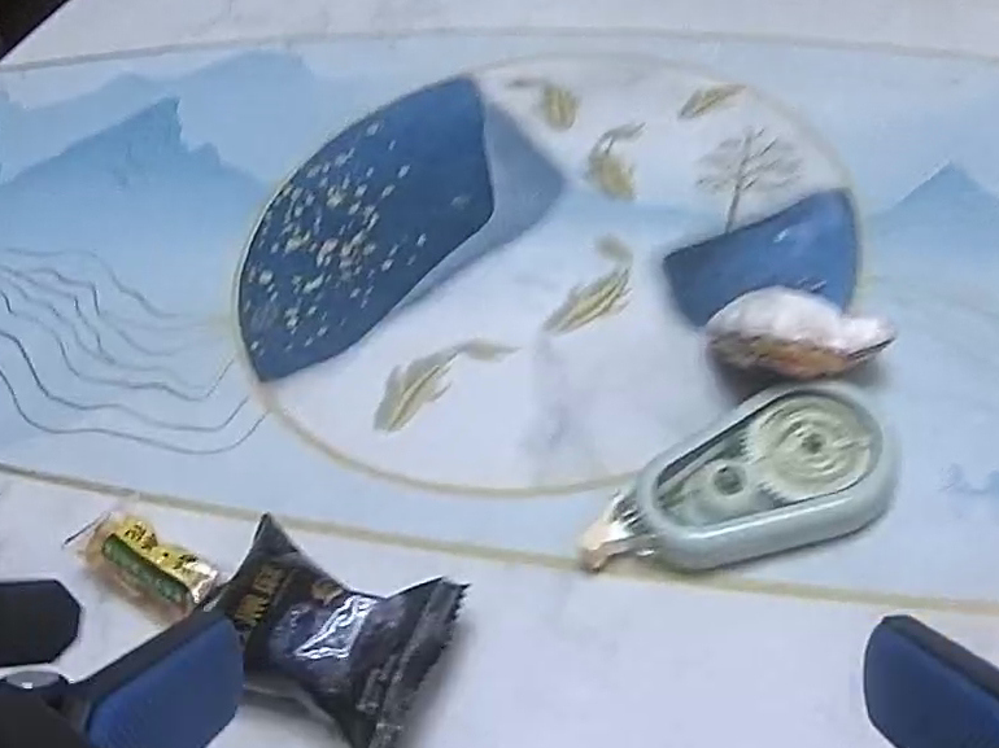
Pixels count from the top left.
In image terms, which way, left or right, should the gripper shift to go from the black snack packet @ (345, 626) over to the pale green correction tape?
Right.
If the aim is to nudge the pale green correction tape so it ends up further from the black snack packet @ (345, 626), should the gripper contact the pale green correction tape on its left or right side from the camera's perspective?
Left.
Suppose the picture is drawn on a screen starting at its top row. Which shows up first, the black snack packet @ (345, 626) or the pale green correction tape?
The pale green correction tape.
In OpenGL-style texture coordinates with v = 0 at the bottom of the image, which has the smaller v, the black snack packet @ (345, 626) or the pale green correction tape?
The black snack packet.
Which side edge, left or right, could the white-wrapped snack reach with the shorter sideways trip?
Right.
